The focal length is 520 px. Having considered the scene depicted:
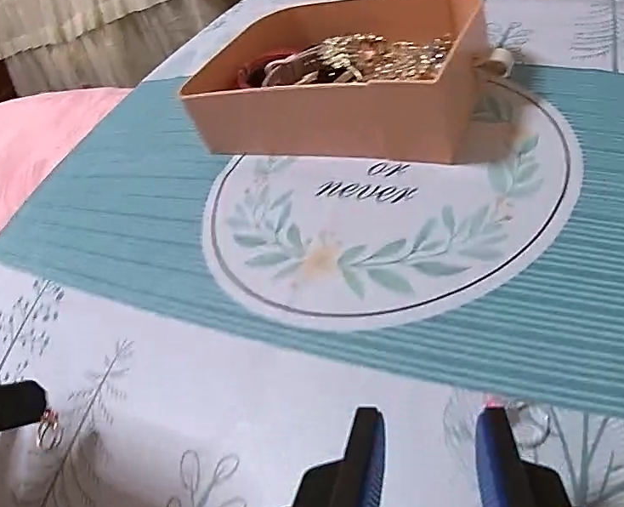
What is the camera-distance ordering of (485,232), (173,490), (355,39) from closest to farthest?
(173,490) → (485,232) → (355,39)

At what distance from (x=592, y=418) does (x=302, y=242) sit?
0.154m

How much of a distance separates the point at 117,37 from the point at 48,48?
0.513 m

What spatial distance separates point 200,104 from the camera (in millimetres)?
306

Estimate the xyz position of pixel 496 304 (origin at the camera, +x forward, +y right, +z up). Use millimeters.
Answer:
(192, 71, -20)

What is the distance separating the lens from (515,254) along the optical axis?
0.204 meters

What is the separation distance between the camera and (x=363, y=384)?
188mm

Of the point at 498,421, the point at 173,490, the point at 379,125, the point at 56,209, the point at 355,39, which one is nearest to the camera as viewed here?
the point at 498,421

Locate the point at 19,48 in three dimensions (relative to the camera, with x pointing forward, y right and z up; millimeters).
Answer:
(1893, -1327, 883)

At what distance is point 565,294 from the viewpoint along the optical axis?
7.20 inches

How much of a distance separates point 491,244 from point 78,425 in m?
0.210

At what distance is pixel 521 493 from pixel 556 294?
0.123 m

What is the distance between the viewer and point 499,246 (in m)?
0.210

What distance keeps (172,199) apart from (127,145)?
0.121m

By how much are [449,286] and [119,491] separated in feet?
0.538

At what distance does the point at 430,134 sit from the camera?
24.8 cm

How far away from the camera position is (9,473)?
0.220 m

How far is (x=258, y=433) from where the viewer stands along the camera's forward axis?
0.623 ft

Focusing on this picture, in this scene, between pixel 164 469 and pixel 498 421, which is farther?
pixel 164 469

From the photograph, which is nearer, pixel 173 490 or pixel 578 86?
pixel 173 490

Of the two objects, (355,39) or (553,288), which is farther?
(355,39)

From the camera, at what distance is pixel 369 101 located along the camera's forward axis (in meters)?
0.249

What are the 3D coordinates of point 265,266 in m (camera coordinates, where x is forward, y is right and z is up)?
(0.249, -0.022, -0.006)
